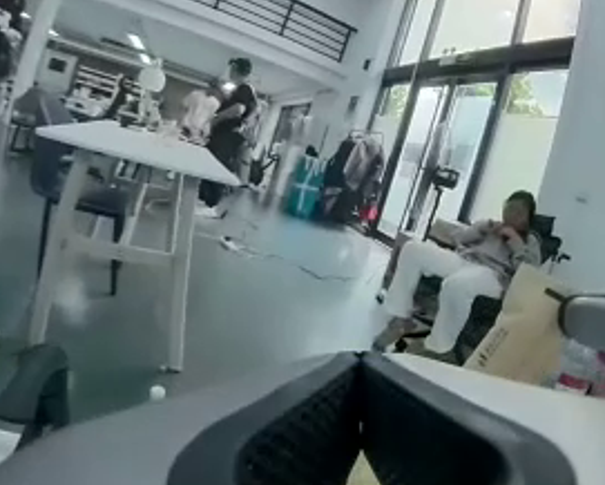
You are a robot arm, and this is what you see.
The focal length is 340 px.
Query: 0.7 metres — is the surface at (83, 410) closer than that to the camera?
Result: no
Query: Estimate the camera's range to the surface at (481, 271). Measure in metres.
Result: It's roughly 1.579 metres from the lens.
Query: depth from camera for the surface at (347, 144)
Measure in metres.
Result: 4.810 metres.
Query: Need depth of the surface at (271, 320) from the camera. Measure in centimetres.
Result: It's roughly 182.2 centimetres from the lens.
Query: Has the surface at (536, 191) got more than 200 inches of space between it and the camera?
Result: no
